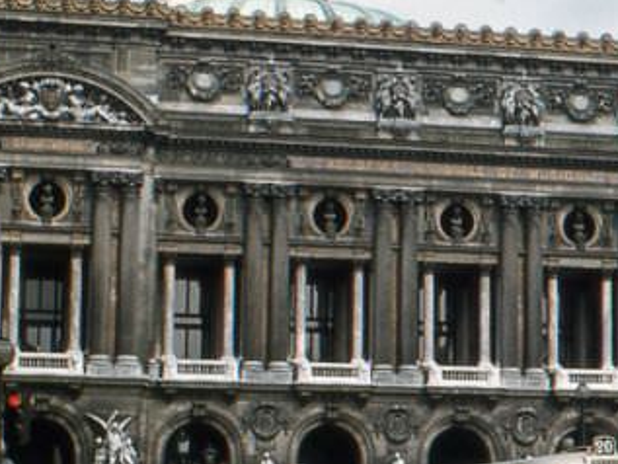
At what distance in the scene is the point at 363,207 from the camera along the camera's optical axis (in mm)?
70028

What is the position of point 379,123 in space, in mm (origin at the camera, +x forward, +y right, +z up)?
(70437, 2499, 3848)

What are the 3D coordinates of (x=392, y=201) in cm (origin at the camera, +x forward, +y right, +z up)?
(7004, 297, 107)

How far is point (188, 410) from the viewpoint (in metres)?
68.1

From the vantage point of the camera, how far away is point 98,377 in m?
66.6

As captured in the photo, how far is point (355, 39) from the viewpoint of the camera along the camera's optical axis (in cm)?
7042

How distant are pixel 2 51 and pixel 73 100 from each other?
113 inches

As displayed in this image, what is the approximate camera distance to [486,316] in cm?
7084

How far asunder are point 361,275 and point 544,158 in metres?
7.92

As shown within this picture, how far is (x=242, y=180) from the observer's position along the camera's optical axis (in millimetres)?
69077

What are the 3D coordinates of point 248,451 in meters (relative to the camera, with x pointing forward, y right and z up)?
(67.99, -2.07, -7.53)

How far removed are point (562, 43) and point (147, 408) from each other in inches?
792

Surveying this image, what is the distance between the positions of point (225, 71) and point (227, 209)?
4888mm

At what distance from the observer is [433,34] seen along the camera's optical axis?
2804 inches

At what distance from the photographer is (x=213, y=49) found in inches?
2743

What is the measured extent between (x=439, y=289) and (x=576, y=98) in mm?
8843

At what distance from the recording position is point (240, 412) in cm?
6828

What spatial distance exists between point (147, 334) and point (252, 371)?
12.6ft
